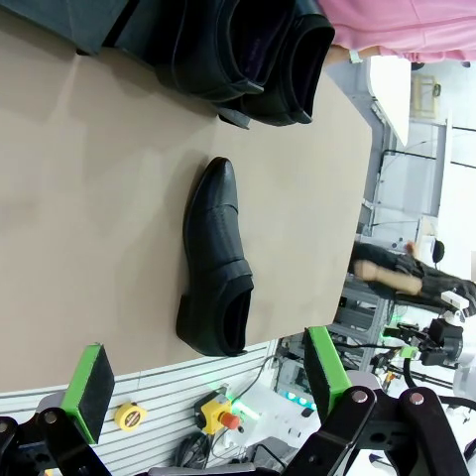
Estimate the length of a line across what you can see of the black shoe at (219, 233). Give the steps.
Real size: about 26.8 cm
Edges: (211, 355), (225, 158)
Size in pixels = sqrt((225 - 211)^2 + (355 - 158)^2) = 197 px
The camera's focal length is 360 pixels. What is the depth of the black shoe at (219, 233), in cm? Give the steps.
Depth = focal length * real size / size in pixels = 360 * 26.8 / 197 = 49.0 cm
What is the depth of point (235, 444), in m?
0.969
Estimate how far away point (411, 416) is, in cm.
8.1
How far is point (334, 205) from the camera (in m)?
0.845
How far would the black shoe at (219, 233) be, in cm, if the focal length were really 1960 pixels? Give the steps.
Depth = focal length * real size / size in pixels = 1960 * 26.8 / 197 = 266.6 cm
